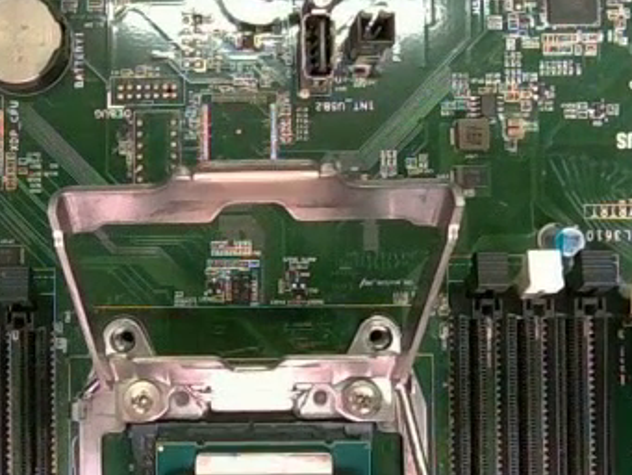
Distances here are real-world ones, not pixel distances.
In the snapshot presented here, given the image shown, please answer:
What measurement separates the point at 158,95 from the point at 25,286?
0.052 metres

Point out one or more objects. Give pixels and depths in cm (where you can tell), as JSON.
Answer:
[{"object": "green motherboard", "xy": [176, 64], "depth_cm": 16.2}, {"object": "cpu cover", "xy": [258, 179]}]

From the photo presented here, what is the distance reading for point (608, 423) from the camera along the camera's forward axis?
164 millimetres

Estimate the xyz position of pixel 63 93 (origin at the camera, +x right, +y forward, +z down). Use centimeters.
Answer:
(-5.7, 15.9, -3.2)

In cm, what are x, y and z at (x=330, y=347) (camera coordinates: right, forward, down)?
(0.3, 16.3, 2.4)

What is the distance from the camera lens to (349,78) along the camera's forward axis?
166 millimetres

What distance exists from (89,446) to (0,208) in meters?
0.056

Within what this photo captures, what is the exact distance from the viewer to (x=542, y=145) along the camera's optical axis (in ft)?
0.556

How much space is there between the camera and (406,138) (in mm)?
166

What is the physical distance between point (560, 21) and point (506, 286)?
0.210 feet

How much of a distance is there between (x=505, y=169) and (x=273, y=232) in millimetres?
53

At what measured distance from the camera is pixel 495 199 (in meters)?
0.168

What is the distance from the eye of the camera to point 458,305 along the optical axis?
0.538ft

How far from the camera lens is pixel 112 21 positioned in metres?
0.161

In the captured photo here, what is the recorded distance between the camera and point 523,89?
0.556ft
